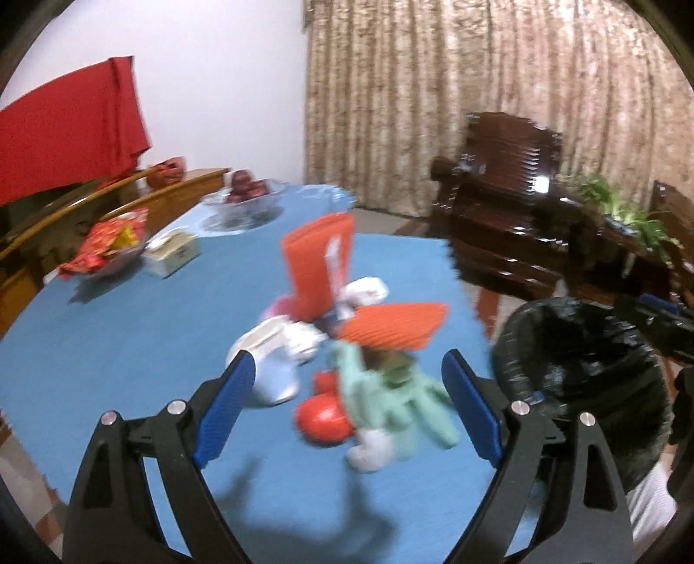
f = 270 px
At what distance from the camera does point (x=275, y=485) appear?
Roughly 18 cm from the viewpoint.
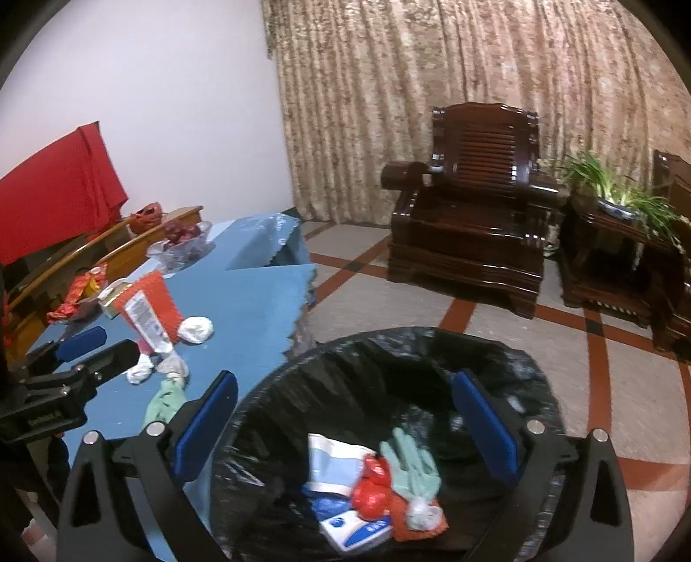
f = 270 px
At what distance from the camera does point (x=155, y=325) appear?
Roughly 36 cm from the viewpoint.
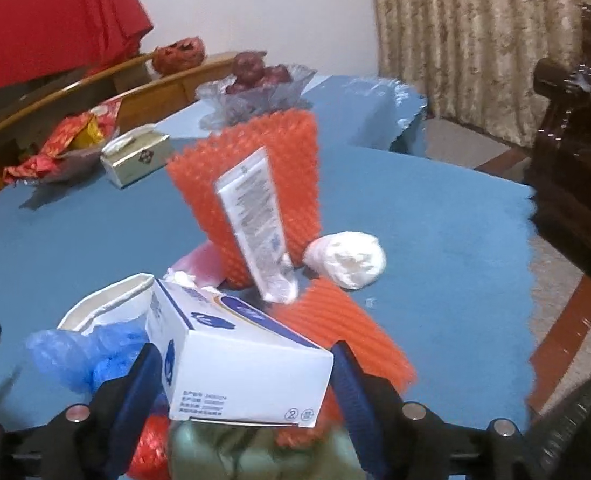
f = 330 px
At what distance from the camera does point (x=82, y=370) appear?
Roughly 13 cm from the viewpoint.
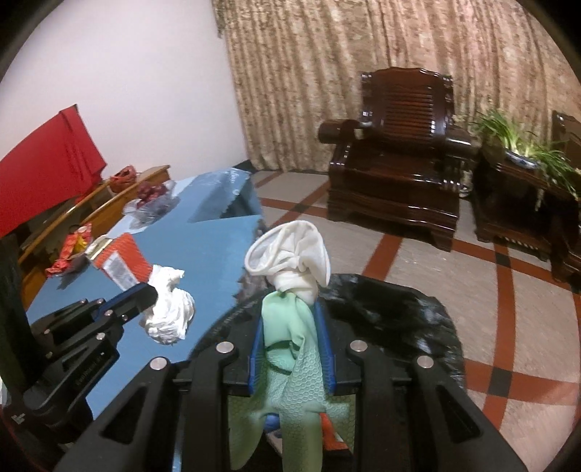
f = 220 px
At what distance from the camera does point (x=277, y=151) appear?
Roughly 235 cm from the viewpoint.
